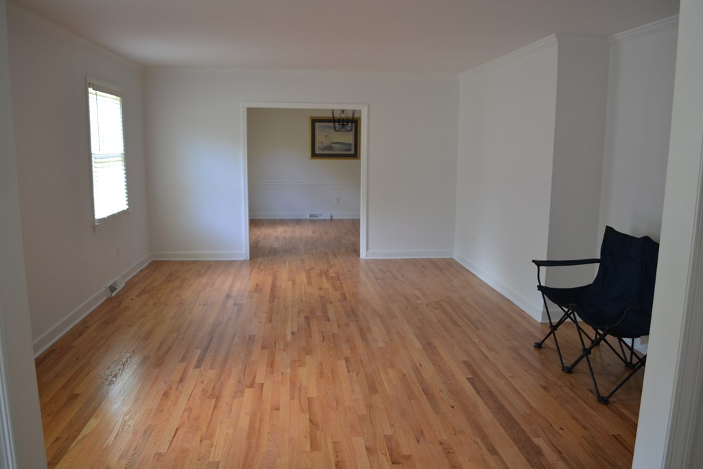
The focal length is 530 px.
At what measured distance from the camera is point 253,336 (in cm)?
429

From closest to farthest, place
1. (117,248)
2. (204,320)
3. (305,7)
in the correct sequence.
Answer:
(305,7), (204,320), (117,248)

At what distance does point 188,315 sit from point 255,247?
322cm

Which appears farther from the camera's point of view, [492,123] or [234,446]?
[492,123]

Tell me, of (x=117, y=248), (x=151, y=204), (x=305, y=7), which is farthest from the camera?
(x=151, y=204)

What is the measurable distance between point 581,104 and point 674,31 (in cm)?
85

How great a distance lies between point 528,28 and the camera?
4.04m

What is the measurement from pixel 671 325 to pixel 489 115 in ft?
14.8

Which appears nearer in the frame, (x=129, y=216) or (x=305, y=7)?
(x=305, y=7)

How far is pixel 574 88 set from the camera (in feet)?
14.4

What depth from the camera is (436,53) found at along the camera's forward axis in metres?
5.23

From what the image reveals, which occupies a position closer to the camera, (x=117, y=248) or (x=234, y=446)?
(x=234, y=446)

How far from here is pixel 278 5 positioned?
3352 mm

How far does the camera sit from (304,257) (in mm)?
7273

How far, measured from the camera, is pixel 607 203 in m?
4.46

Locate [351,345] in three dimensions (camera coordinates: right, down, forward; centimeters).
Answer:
(0, 86, 412)

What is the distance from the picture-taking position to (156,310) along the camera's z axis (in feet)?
16.2

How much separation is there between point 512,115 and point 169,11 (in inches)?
130

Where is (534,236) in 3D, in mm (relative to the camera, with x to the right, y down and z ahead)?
(1654, 19, 4812)

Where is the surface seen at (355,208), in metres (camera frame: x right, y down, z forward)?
(0.09, -0.54, 10.95)

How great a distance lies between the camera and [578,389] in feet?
11.2

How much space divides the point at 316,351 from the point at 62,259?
2196mm

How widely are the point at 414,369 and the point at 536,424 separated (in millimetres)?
949
